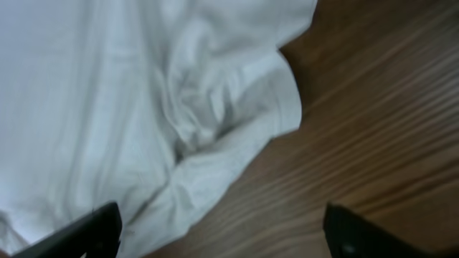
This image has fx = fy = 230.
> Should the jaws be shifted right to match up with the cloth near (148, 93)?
nope
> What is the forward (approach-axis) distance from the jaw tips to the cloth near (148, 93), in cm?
around 17.8 centimeters
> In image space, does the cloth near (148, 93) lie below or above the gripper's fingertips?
above
